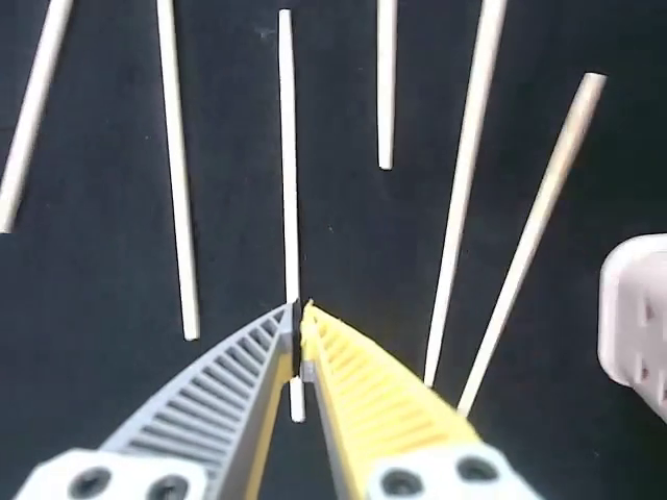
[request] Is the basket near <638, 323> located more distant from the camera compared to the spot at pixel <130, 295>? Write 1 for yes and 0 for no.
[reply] 0
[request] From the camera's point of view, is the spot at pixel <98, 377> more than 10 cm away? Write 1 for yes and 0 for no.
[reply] 1
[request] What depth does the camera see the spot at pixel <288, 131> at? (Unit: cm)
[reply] Around 21.1 cm.
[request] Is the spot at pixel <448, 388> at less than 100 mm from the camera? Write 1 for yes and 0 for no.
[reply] 0
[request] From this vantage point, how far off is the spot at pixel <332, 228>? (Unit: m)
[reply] Around 0.221 m.
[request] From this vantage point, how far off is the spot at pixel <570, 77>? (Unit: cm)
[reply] Around 19.7 cm.
